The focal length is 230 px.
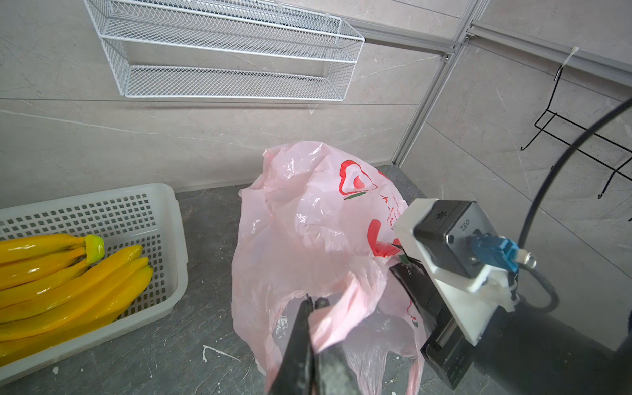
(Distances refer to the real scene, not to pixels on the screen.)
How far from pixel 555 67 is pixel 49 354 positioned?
3.419ft

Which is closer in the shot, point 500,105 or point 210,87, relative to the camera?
point 210,87

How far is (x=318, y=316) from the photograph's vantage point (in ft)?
0.271

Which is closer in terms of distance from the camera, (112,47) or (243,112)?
(112,47)

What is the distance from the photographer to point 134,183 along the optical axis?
0.583 metres

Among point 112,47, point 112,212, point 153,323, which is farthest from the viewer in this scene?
point 112,212

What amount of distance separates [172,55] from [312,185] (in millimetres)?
441

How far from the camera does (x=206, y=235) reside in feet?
1.772

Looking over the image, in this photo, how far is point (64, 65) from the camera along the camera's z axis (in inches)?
15.35

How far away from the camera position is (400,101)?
75.9 centimetres

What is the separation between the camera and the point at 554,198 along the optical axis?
57.1 centimetres

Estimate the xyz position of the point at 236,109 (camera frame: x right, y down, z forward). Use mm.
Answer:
(-201, -211, 561)

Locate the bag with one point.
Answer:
[307, 218]

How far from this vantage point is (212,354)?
39.6 cm

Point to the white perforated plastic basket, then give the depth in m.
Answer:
(180, 239), 0.410 m

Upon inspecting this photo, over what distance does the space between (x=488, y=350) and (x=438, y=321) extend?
0.097 ft

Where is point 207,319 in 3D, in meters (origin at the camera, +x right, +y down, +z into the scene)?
(-0.202, 0.211, 0.428)

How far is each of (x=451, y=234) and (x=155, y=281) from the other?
0.523 meters

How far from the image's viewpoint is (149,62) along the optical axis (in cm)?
42.9
